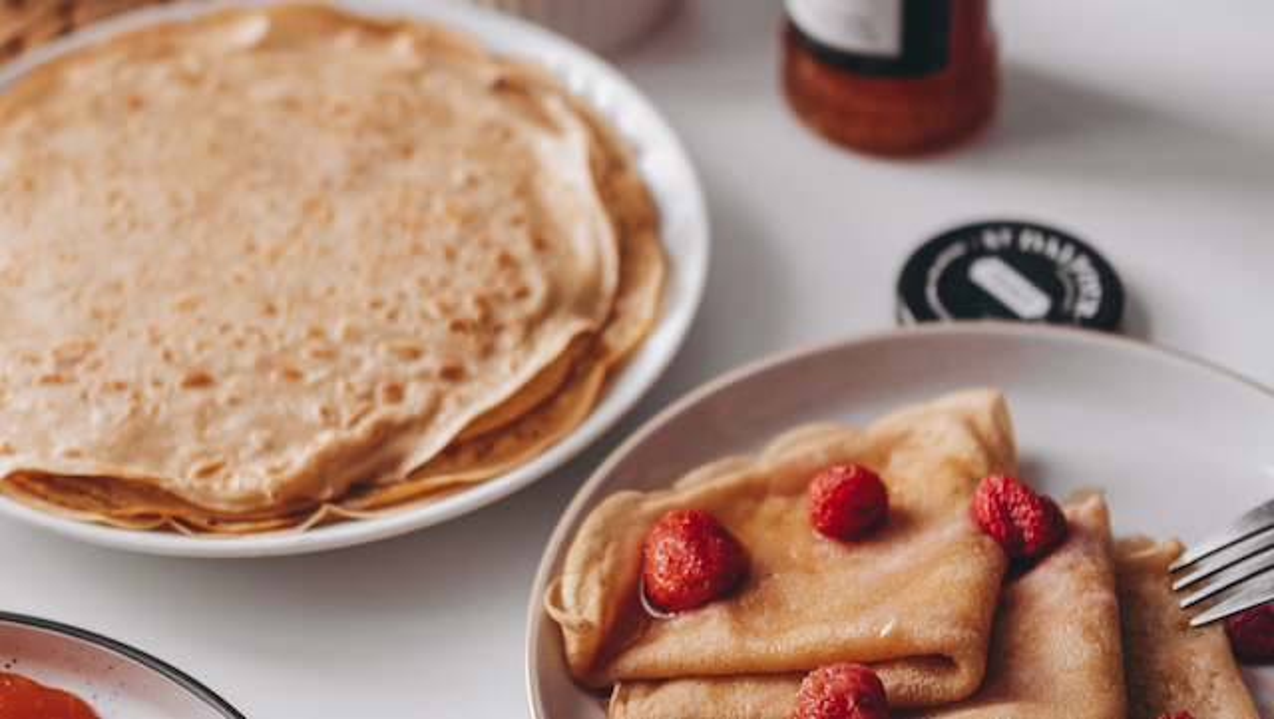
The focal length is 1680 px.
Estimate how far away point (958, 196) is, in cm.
59.9
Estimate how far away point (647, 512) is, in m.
0.44
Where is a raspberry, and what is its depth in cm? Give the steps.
Position in the image: (691, 560)
Edge pixels: (645, 594), (729, 532)
Size in the image = sqrt((729 - 645)**2 + (594 - 532)**2) = 104 px
True size ~ 2.6 cm
Depth = focal length * true size / size in the image = 1680 * 2.6 / 104 = 42.0 cm
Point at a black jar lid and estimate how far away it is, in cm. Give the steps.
Position in the image: (1010, 277)
Edge pixels: (902, 273), (1119, 283)
Size in the image = sqrt((1119 - 902)**2 + (283 - 273)**2) = 217 px
True size ~ 6.9 cm
Depth = focal length * true size / size in the image = 1680 * 6.9 / 217 = 53.4 cm
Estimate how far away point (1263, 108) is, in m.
0.63
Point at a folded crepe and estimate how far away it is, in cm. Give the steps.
Position in the image: (805, 570)
Edge pixels: (554, 618), (1016, 467)
Size in the image = sqrt((1016 - 554)**2 + (618 - 467)**2) = 486 px
True size ~ 12.3 cm
Depth = focal length * true size / size in the image = 1680 * 12.3 / 486 = 42.5 cm
